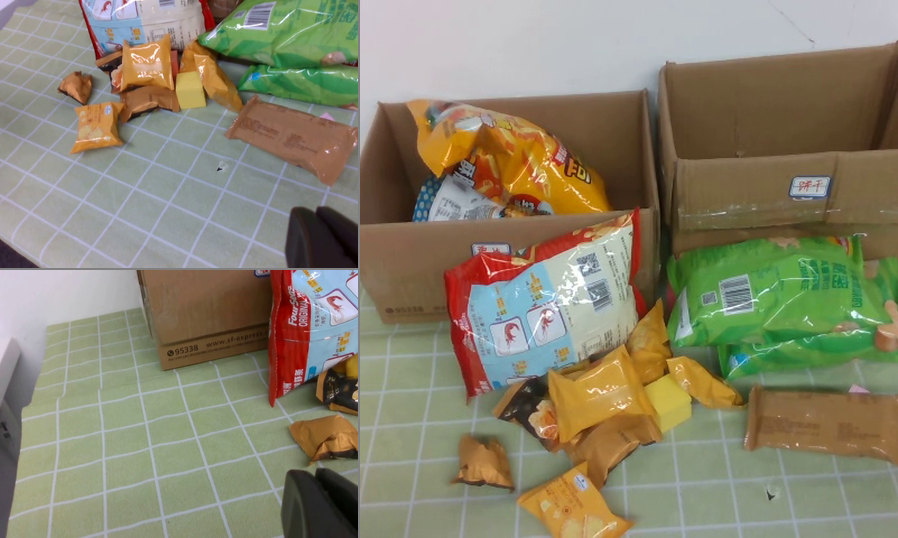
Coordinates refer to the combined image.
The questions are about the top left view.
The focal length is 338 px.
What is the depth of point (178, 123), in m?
0.440
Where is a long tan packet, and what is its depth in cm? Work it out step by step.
Position in the image: (294, 137)
Edges: (242, 109), (348, 159)
Size in the image = √((348 - 242)² + (159 - 109)²) = 117 px
True size ≈ 13.2 cm
Depth = focal length × true size / size in the image = 338 × 13.2 / 117 = 38.1 cm
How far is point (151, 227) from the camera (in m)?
0.359
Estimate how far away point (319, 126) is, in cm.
34.0
